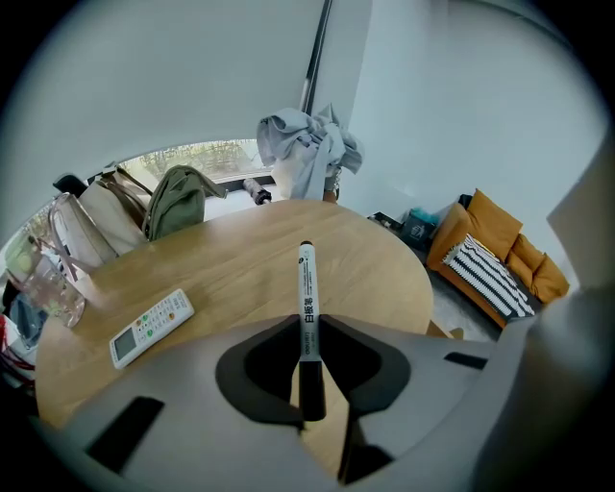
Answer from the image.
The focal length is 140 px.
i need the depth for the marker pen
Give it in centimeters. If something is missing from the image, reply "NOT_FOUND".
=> 12.1 cm
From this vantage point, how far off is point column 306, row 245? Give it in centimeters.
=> 13.6 cm
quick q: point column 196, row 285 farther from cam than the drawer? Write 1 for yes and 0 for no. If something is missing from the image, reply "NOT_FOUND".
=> NOT_FOUND
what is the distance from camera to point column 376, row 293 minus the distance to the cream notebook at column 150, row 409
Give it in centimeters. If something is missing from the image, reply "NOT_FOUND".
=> NOT_FOUND
